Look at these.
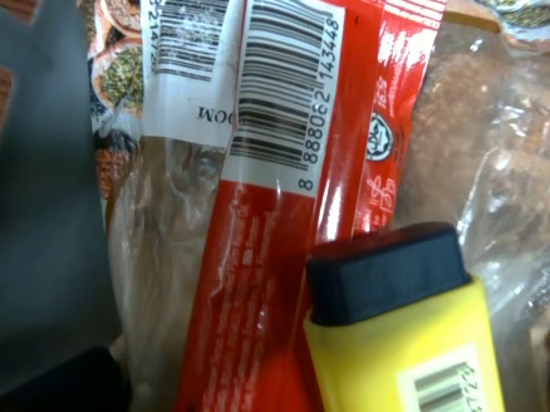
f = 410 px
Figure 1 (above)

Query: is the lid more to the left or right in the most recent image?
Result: right
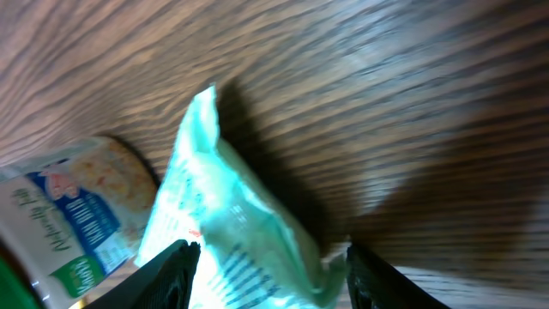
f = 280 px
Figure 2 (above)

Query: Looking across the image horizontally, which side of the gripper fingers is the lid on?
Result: left
